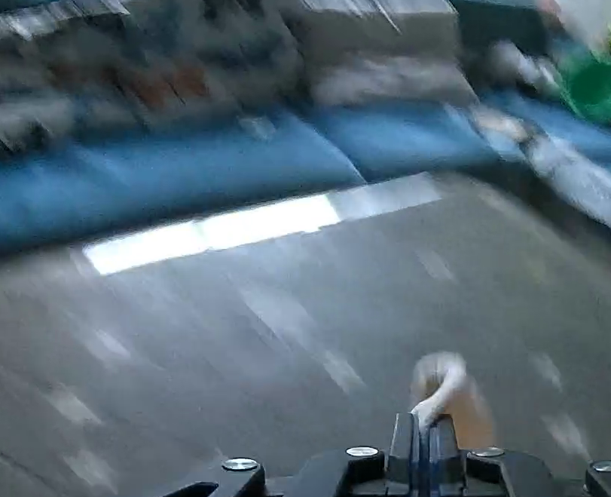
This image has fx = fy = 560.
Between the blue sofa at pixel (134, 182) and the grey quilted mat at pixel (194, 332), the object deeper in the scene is the blue sofa.
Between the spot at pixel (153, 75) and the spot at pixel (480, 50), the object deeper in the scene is the spot at pixel (480, 50).
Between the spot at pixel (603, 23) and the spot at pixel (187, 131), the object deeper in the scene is the spot at pixel (603, 23).
